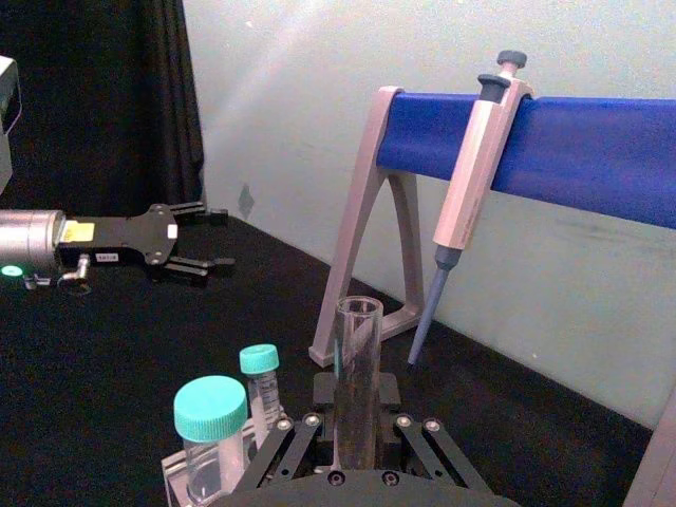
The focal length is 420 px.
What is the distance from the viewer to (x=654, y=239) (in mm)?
335

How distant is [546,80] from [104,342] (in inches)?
20.80

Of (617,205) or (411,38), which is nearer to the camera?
(617,205)

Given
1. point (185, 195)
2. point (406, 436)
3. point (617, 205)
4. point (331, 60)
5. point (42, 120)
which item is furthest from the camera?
point (185, 195)

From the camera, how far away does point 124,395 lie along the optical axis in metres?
0.39

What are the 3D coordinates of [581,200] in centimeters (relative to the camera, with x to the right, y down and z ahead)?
(15.2, -3.3, 25.5)

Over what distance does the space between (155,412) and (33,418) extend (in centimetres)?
10.3

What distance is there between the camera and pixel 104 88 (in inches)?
34.38

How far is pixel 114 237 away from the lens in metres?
0.38

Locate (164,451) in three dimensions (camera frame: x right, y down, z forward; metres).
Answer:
(-0.136, 0.158, 0.329)

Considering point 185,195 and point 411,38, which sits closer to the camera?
point 411,38

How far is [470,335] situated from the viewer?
1.624 feet

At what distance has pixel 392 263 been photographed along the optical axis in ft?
1.90

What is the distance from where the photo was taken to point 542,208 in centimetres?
40.0

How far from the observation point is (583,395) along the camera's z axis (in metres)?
0.41

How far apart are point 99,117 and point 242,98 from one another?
0.34m

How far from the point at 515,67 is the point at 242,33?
61.4 centimetres

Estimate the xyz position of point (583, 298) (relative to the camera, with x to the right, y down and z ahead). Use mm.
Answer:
(232, 42, 387)

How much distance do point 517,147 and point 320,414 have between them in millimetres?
235

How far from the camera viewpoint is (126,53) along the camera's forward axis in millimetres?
879

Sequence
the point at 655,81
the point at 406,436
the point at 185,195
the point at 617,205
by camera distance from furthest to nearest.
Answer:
the point at 185,195 → the point at 655,81 → the point at 617,205 → the point at 406,436

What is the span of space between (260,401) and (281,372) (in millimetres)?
188

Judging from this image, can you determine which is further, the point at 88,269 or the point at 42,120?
the point at 42,120
